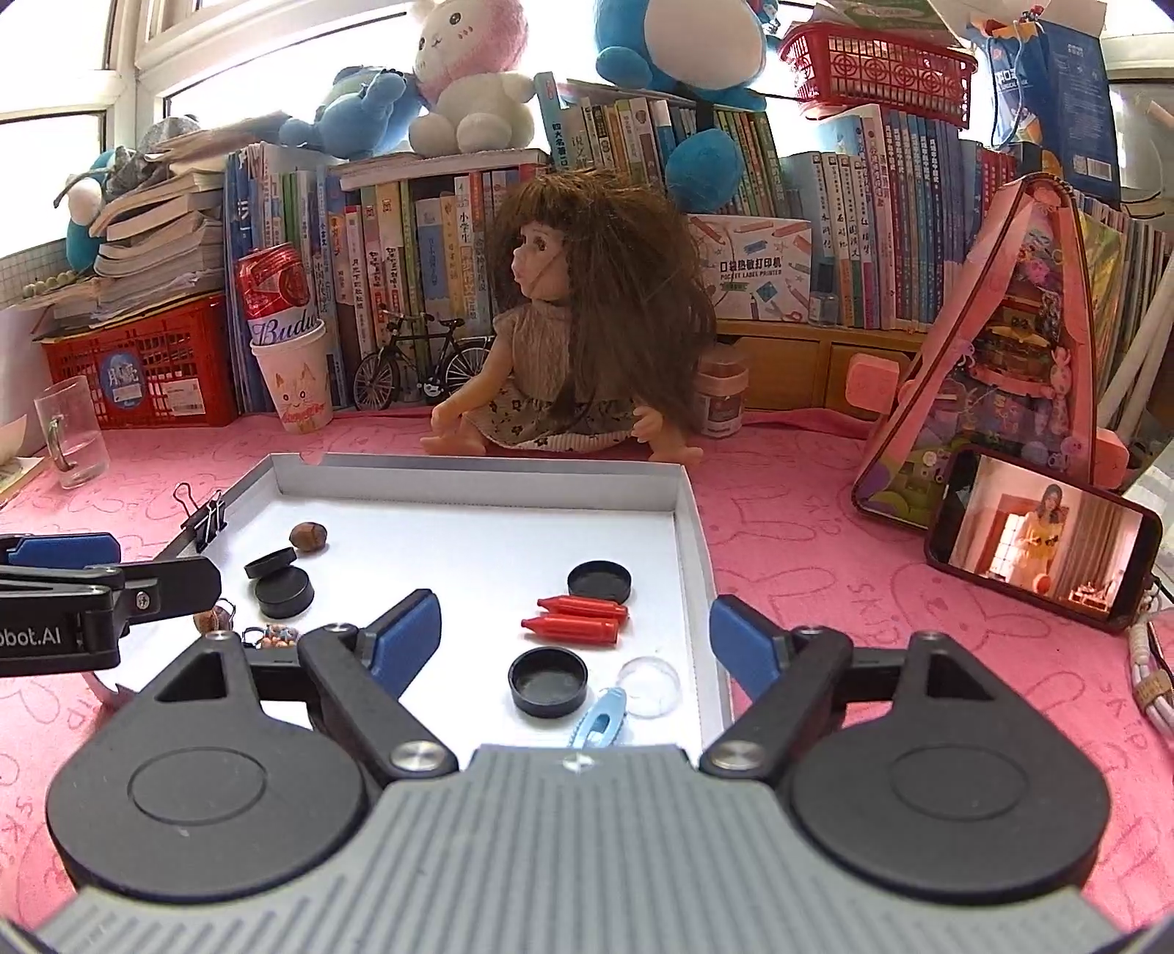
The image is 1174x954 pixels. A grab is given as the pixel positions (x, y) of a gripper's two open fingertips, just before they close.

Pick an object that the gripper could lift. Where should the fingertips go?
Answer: [[503, 624], [646, 624]]

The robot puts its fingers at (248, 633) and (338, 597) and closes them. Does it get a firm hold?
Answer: No

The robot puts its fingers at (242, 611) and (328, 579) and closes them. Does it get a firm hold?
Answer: Yes

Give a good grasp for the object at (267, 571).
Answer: [[240, 608], [327, 575]]

